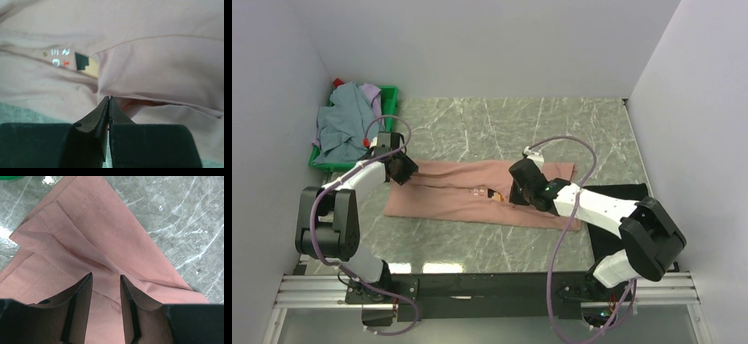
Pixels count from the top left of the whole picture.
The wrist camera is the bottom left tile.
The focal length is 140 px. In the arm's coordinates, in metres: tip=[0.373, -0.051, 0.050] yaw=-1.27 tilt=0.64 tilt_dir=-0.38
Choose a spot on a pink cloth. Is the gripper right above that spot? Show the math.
Pink cloth: at (105, 228)
Going straight down, the gripper lands at: (96, 265)
Offset right in the picture: about 0.015 m
Offset up in the picture: about 0.046 m
Picture right, in the arm's axes = (cos(yaw), sin(yaw)) = (cos(-1.27), sin(-1.27)) = (0.296, -0.955)
Picture up, in the arm's axes = (-sin(yaw), cos(yaw)) = (0.955, 0.296)
Move = offset right * picture right + offset up * picture up = 0.015 * (0.296, -0.955) + 0.046 * (0.955, 0.296) = (0.048, -0.001) m
Goal = tip + move = (0.373, -0.051) + (0.048, -0.001) = (0.421, -0.052) m
Distance to move = sqrt(0.048^2 + (-0.001)^2) = 0.048 m
Lined up (within 0.02 m)? 0.048 >= 0.02, so no
